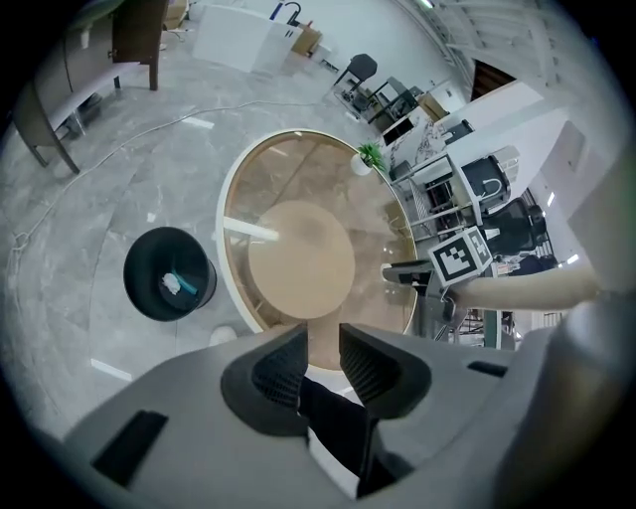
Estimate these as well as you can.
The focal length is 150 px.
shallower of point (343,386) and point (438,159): point (343,386)
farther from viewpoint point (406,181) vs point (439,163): point (406,181)
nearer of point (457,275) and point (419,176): point (457,275)
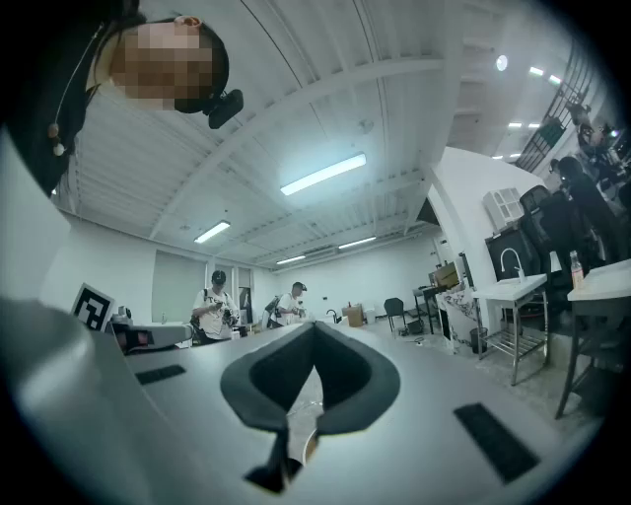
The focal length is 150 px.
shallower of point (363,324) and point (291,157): point (291,157)
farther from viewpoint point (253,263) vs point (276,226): point (253,263)
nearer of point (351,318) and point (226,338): point (226,338)
